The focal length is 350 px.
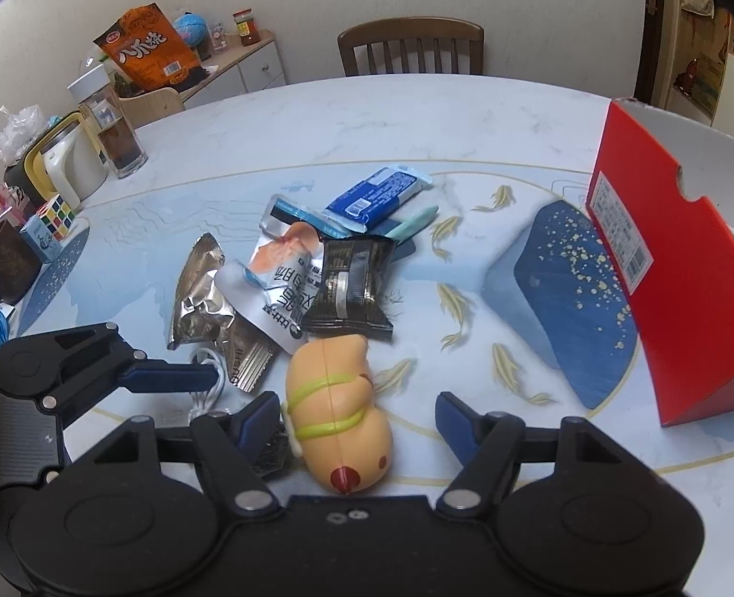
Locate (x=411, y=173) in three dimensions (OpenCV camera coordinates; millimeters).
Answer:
(39, -111, 299)

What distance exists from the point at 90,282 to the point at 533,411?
1.415 ft

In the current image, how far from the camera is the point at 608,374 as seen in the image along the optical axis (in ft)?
0.587

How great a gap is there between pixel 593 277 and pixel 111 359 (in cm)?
31.2

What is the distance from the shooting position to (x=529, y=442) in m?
0.080

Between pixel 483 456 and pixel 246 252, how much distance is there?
0.853 ft

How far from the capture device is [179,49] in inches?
21.53

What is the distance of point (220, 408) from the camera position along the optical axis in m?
0.201

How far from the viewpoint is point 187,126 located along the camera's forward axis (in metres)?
0.534

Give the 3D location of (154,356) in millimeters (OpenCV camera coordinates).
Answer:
(-162, 43, 233)

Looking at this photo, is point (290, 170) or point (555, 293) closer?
point (555, 293)

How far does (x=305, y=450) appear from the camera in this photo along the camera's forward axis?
0.135 m

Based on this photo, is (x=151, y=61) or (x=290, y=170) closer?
(x=290, y=170)

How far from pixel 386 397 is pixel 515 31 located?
1.204 meters

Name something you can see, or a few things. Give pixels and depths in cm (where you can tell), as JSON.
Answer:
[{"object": "red shoebox", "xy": [651, 276], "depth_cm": 17.5}, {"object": "kettle", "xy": [68, 163]}, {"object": "tan squishy toy", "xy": [338, 409], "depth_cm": 13.4}, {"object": "glass jar", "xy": [110, 129]}, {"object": "chair", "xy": [409, 49], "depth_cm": 92.6}]

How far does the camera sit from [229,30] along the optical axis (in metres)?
0.899

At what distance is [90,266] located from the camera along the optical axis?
1.066 ft

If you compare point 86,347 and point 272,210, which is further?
point 272,210
